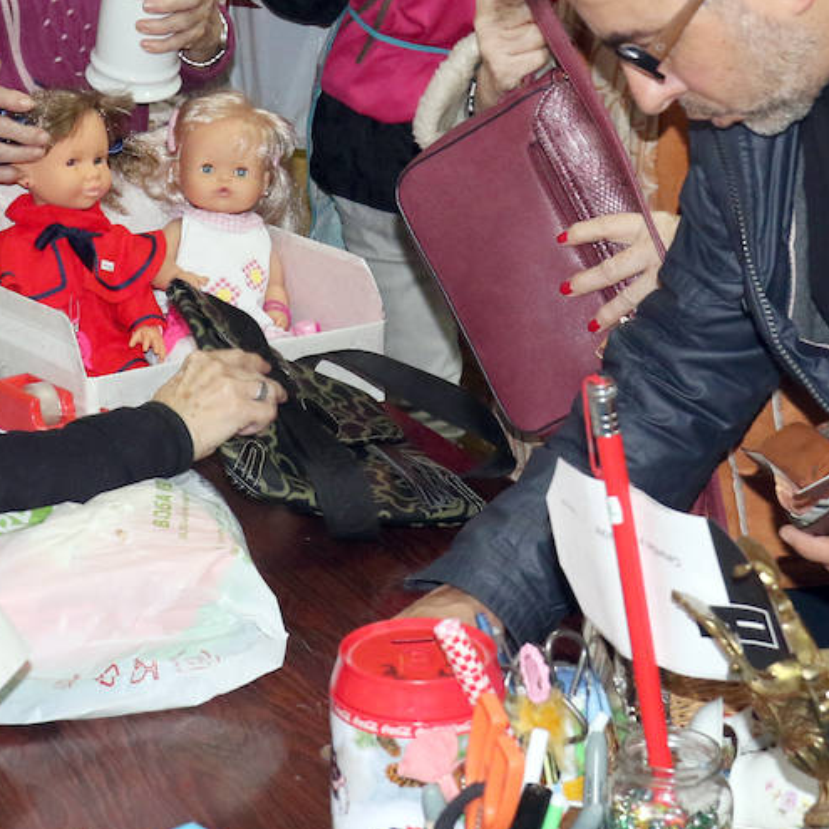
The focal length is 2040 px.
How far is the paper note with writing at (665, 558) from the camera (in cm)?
135.4
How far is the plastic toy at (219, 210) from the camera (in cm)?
283.0
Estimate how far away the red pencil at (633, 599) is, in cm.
132.4
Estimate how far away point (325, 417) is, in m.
2.164
